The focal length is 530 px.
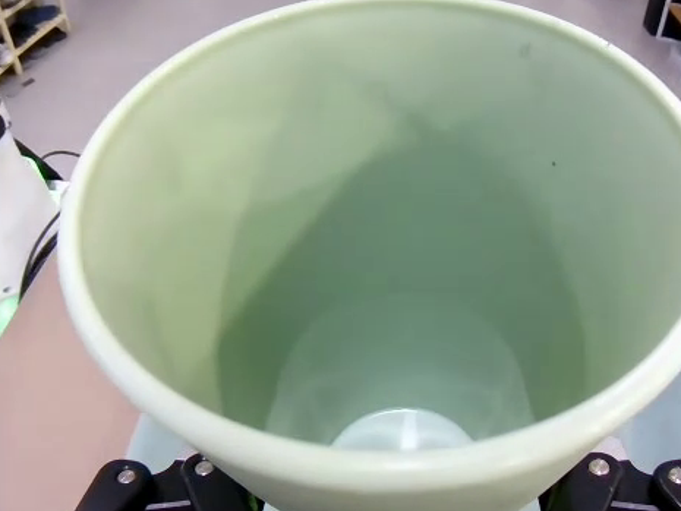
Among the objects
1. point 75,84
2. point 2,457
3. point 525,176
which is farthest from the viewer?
point 75,84

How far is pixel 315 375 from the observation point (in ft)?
0.51

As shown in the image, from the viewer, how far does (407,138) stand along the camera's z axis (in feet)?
0.39

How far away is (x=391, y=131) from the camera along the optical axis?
119 millimetres

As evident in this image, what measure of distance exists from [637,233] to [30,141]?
2462 mm

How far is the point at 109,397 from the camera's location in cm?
29.6

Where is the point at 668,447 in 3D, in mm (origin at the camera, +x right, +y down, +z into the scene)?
(179, 109, 242)

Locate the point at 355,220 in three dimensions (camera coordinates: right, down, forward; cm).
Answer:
(0.4, -0.9, 13.3)

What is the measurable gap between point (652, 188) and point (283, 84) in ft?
0.25

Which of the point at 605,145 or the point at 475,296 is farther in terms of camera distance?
the point at 475,296

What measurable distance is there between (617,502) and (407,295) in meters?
0.08

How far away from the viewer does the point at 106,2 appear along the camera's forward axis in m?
3.06

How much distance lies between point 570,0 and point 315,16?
10.850 ft

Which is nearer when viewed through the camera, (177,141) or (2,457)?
(177,141)

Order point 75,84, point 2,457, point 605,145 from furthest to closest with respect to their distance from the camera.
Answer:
point 75,84, point 2,457, point 605,145

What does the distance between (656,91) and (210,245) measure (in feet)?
0.31

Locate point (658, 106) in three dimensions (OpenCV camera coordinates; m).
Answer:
(0.053, -0.025, 0.076)

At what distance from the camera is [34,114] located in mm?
2167

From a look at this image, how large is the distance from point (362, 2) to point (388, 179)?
43 millimetres

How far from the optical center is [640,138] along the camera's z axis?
8.2cm

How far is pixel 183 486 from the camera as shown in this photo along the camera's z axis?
0.310ft

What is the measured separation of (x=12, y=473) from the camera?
0.860 ft
